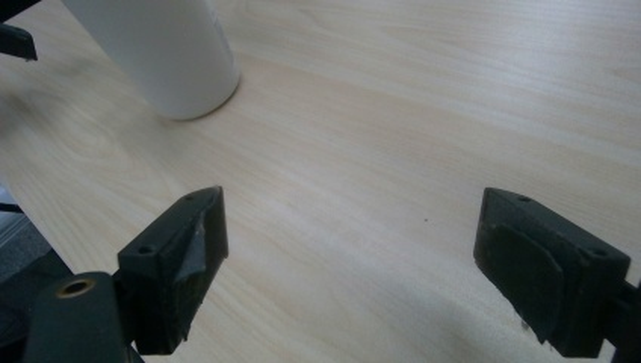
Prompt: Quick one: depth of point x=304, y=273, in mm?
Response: About 150 millimeters.

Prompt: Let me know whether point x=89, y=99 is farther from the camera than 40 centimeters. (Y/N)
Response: N.

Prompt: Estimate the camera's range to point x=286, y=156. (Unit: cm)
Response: About 19.5 centimeters.

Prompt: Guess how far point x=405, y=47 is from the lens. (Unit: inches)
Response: About 9.0 inches.

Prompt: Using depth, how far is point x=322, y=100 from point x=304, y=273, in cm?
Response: About 11.6 centimeters.

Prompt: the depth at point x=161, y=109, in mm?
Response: About 226 millimeters.

